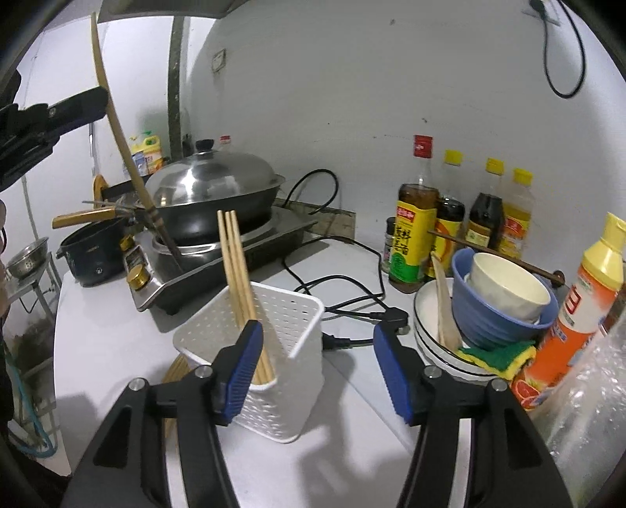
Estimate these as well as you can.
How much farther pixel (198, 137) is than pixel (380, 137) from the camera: 0.448 metres.
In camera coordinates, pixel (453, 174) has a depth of 0.336 metres.
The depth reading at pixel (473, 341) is 0.229 metres.
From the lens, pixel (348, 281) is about 0.441 metres away.
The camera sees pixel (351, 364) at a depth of 0.275 metres.
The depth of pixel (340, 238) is 0.604 metres.
